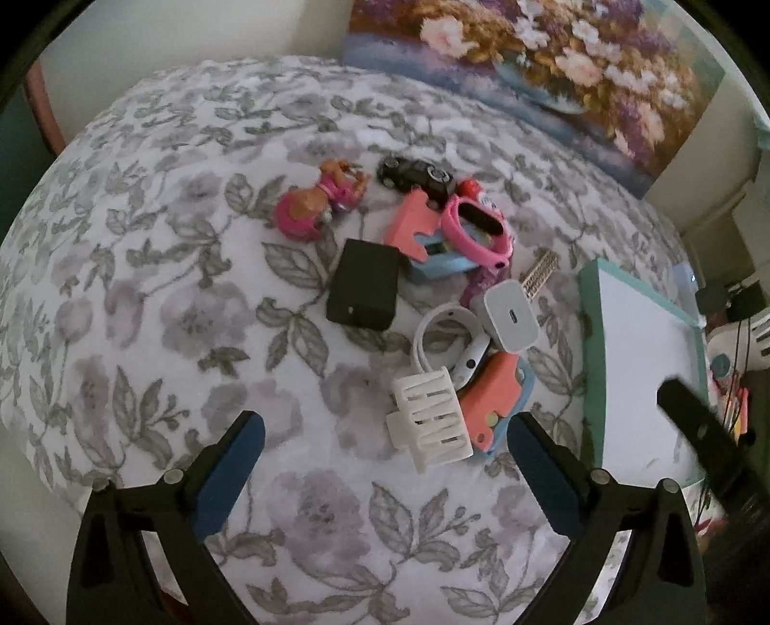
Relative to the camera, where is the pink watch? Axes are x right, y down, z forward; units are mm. (75, -82, 223)
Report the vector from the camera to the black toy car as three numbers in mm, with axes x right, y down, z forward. (28, -130, 222)
